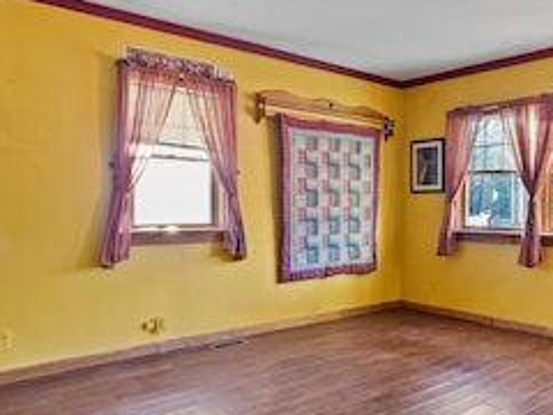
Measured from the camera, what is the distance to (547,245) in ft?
13.9

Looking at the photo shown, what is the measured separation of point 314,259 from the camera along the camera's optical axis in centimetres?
509

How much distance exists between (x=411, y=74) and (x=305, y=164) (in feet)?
5.21

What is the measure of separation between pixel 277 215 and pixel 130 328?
147 cm

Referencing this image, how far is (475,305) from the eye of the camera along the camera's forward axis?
4926mm

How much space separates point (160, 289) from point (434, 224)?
271cm

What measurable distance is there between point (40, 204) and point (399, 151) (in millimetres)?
3390

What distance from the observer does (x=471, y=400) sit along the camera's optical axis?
300 centimetres

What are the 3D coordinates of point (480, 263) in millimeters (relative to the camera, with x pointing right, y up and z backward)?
(2011, -550, -4887)

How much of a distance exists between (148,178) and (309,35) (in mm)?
1684

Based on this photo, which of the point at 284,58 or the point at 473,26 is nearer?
the point at 473,26

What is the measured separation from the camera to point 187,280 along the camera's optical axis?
452cm

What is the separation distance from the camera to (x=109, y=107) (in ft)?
13.8

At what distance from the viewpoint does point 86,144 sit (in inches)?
163

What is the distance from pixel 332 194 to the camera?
5.17m

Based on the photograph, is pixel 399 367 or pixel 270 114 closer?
pixel 399 367

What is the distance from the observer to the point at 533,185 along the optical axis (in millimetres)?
4291

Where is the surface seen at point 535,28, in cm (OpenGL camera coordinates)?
(203, 139, -379)

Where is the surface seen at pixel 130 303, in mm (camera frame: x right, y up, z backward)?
(-968, -693, -4296)

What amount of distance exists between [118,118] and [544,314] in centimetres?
373
